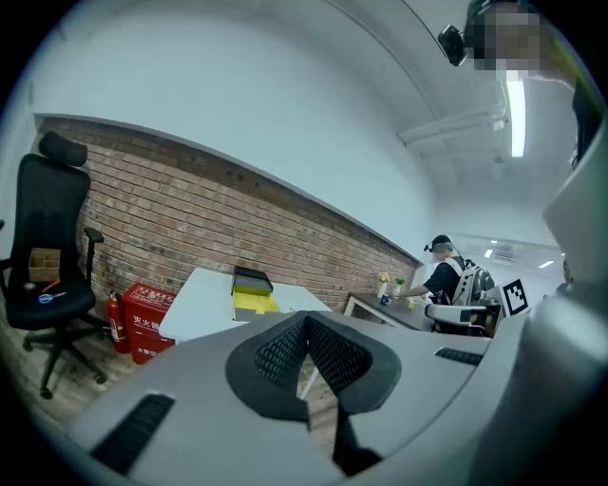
### is point [174, 268] more distant from the lens than point [422, 184]
no

### Quick sanity check: point [212, 239] more than 30 centimeters out from the camera?
yes

### What's the straight distance from point [174, 268] over to point [287, 175] (cm)?
Roughly 90.3 centimeters.

### I want to know how far point [404, 157] is from the camera. Give it in cm.
Somewhere near 151.9 centimeters.

### Find the distance between point [287, 175] and the camera. Give it in cm.
Maybe 83.2 centimeters.

### Which has the lower depth value, point [336, 195] or point [211, 133]?
Point [211, 133] is the nearer one.

### Can you measure point [336, 195] to point [212, 239] (cm)?
~90.9 centimeters

### Please determine how far apart point [211, 133] and point [422, 184] are. Give it in cm.
Roughly 277.8 centimeters in a straight line.

